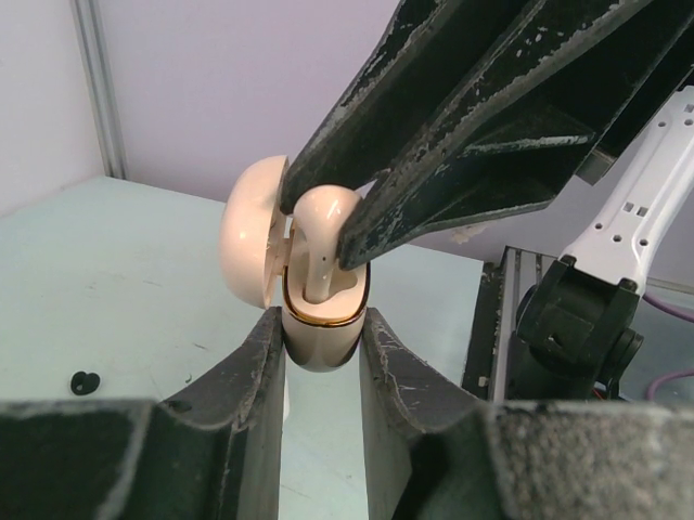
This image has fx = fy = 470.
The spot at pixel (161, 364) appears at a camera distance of 0.465 meters.
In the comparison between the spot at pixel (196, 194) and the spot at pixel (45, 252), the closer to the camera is the spot at pixel (45, 252).
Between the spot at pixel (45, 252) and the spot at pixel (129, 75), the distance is 0.354 meters.
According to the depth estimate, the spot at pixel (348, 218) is 0.101 meters from the camera.
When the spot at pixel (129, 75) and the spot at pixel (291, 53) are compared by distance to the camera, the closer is the spot at pixel (291, 53).
